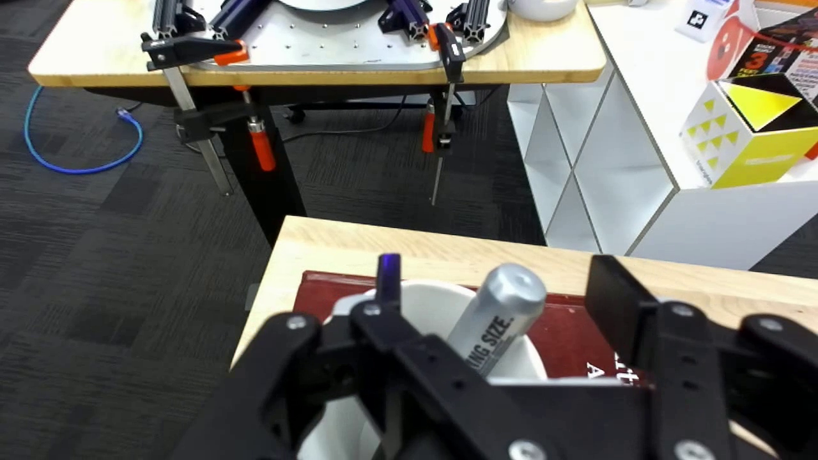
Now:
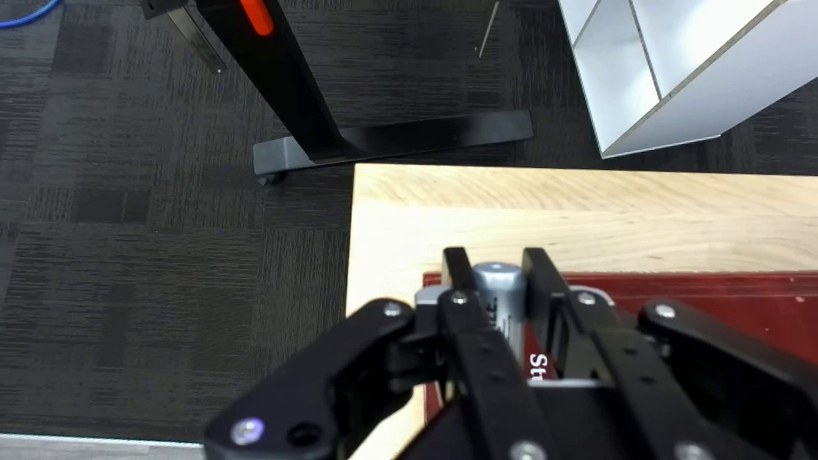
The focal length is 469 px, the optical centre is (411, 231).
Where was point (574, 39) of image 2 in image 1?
[545, 230]
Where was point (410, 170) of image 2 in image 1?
[323, 222]
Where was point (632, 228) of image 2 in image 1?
[478, 275]
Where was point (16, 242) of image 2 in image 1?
[4, 351]
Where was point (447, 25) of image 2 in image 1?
[437, 208]
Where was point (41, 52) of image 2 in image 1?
[97, 194]
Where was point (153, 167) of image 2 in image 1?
[155, 296]
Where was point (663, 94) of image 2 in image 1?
hidden
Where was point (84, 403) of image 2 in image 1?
out of view
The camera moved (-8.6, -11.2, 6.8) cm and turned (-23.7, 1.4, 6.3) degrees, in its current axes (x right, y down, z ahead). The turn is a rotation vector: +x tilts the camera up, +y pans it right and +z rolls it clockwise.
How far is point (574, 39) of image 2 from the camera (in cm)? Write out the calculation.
In image 1: (545, 230)
Lens distortion: small
Without the rotation = (545, 230) rotated by (23.7, -1.4, -6.3) degrees = (533, 9)
Parallax in x = 533 - 574 = -41 px
Pixels from centre = 533 - 411 = 122 px
Depth = (focal length * move right - pixels from centre * move ahead) / parallax = (469 * (-8.6) - 122 * 6.8) / (-41) = (-4033.4 - 829.6) / (-41) = -4863 / (-41) = 118.6 cm
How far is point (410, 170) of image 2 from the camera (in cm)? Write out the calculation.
In image 1: (323, 222)
Lens distortion: small
Without the rotation = (323, 222) rotated by (23.7, -1.4, -6.3) degrees = (290, 26)
Parallax in y = 26 - 170 = -144 px
Pixels from centre = 26 - 231 = -205 px
Depth = (focal length * move down - pixels from centre * move ahead) / parallax = (469 * (-11.2) - (-205) * 6.8) / (-144) = (-5252.8 - (-1394)) / (-144) = -3858.8 / (-144) = 26.8 cm
